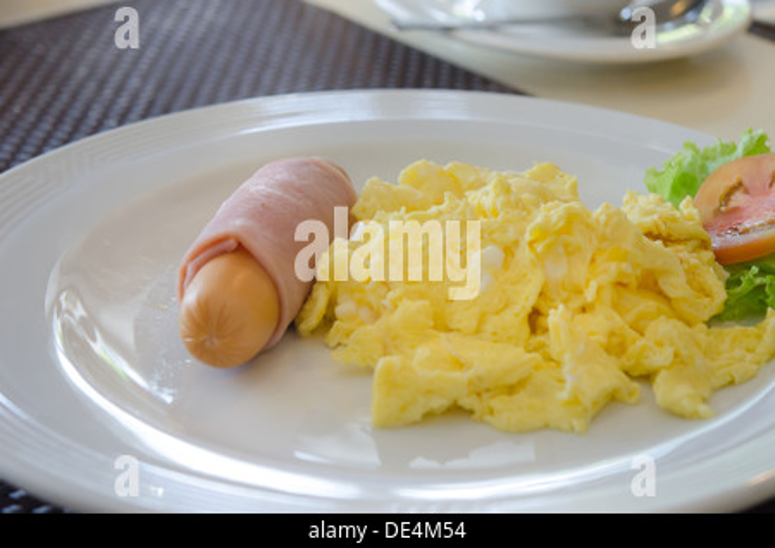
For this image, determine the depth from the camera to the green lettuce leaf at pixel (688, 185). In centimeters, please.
44.1 centimetres
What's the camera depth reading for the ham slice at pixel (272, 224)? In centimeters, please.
38.8 centimetres
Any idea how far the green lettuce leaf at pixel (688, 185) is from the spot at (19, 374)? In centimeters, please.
21.2 centimetres
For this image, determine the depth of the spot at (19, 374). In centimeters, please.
36.2 centimetres
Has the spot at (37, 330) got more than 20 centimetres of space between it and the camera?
yes
